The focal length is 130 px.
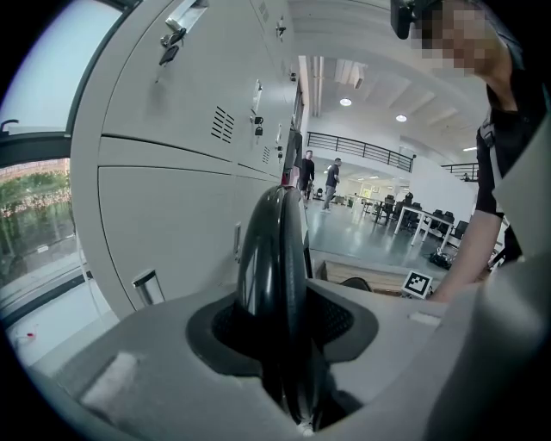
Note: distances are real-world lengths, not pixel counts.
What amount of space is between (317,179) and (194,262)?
723.8 cm

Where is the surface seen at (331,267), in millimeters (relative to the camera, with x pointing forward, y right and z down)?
(1206, 546, 509)

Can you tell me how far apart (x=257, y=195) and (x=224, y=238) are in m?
0.24

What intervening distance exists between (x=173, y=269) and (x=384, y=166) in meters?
8.59

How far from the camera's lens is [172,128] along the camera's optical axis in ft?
0.41

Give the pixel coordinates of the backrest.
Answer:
(274, 259)

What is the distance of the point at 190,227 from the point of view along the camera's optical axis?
20.7 centimetres

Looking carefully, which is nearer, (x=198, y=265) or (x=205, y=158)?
(x=205, y=158)

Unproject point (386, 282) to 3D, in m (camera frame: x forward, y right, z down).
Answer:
(0.991, 1.083, 0.660)

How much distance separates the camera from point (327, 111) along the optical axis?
5539 millimetres

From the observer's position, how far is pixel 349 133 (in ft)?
18.59

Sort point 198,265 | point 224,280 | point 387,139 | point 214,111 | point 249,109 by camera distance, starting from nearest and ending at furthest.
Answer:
1. point 214,111
2. point 198,265
3. point 249,109
4. point 224,280
5. point 387,139

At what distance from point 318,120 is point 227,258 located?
8.00m

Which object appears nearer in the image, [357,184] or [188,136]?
[188,136]

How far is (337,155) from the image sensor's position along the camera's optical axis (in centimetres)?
619.0

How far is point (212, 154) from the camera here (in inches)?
8.53

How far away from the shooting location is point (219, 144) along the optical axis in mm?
228

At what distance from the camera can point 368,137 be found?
545.0 centimetres
